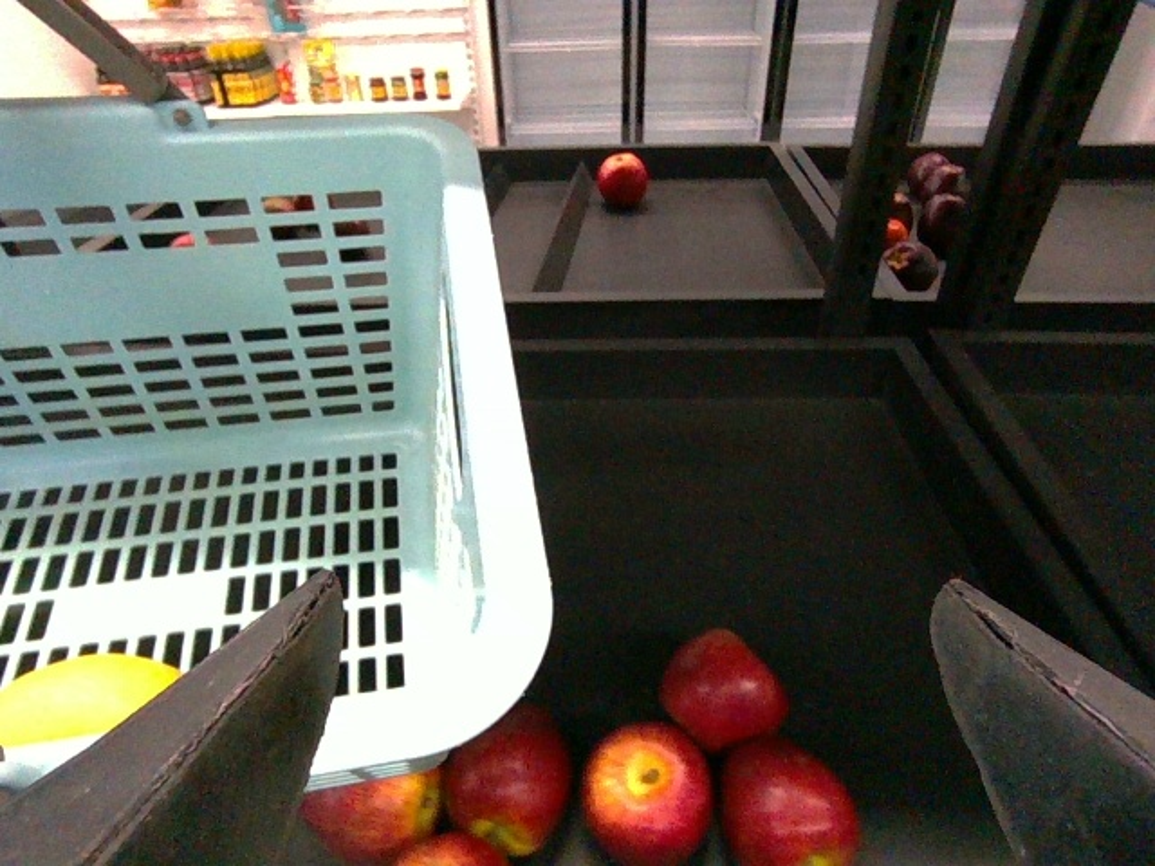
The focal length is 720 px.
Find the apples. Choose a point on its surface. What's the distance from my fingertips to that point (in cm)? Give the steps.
Where the fingertips would meet: at (634, 603), depth: about 10.0 cm
Apples: at (722, 686), depth: about 44.1 cm
Ahead = object depth - fingertip depth = 44.1 - 10.0 = 34.1 cm
Right of the fingertips: about 8.1 cm
Down from the fingertips: about 12.8 cm
Straight-line distance = sqrt(ahead^2 + right^2 + down^2) = sqrt(34.1^2 + 8.1^2 + 12.8^2) = 37.3 cm
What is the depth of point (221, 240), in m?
0.345
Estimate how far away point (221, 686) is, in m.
0.074
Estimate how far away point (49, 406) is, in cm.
39.0
